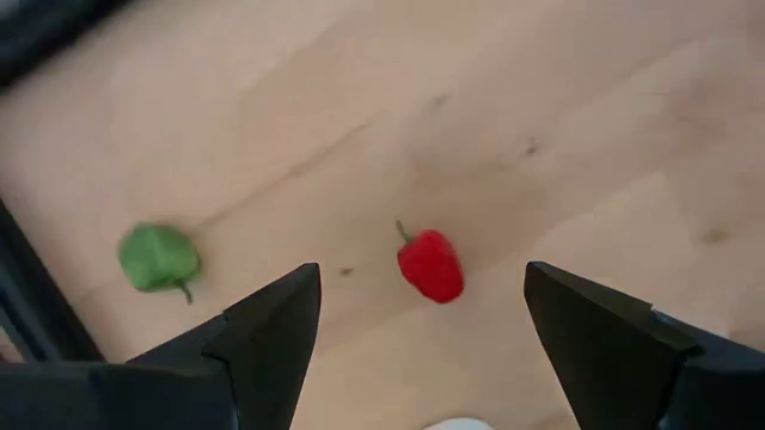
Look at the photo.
Straight-line range from the fingertips to the green pepper at <160, 262>: 143 millimetres.
